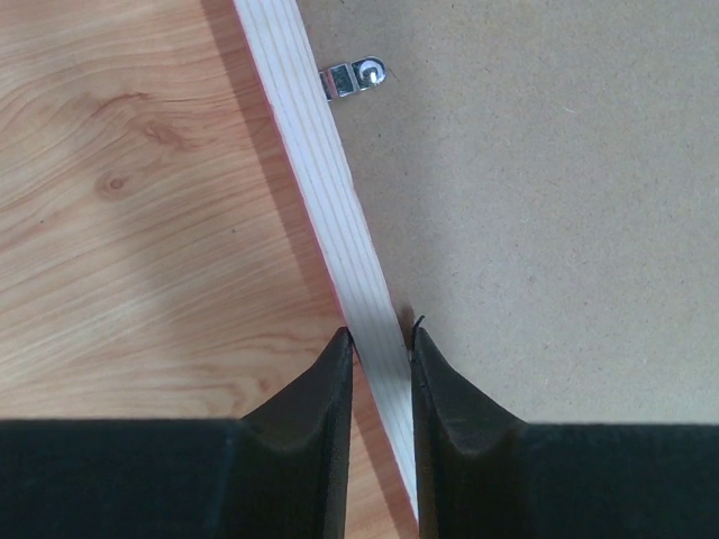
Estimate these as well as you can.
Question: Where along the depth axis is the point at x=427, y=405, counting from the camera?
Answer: 8.7 cm

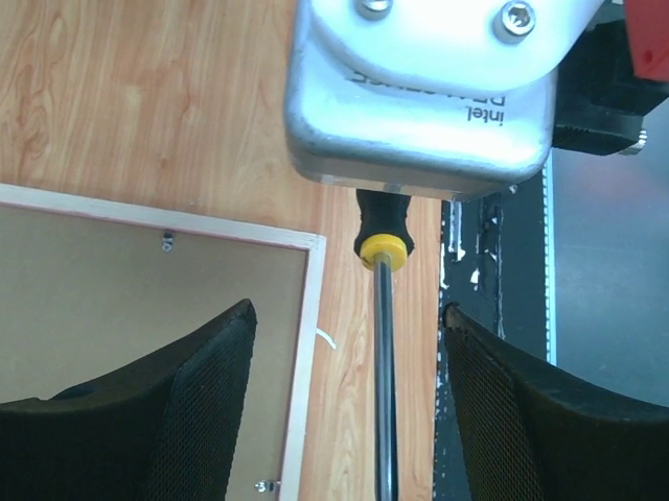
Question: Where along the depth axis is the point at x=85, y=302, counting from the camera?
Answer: 34.9 cm

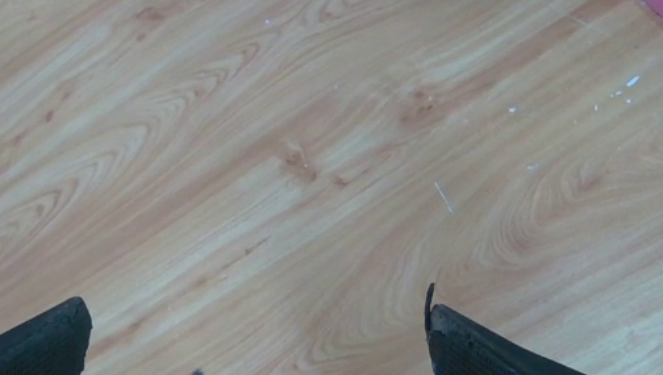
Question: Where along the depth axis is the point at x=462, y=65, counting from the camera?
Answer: 39.5 cm

